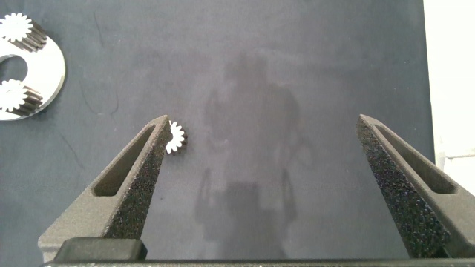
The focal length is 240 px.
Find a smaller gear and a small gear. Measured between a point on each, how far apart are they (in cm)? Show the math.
Smaller gear: at (22, 32), depth ≈ 31.9 cm
Small gear: at (20, 99), depth ≈ 30.3 cm
Offset in the image plane ≈ 9.2 cm
Depth offset = 31.9 − 30.3 = 1.6 cm
Straight-line distance = √(offset in the image plane² + depth offset²) = √(9.2² + 1.6²) = 9.3 cm
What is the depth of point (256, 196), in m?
0.326
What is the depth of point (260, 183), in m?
0.329
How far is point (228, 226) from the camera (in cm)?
31.8
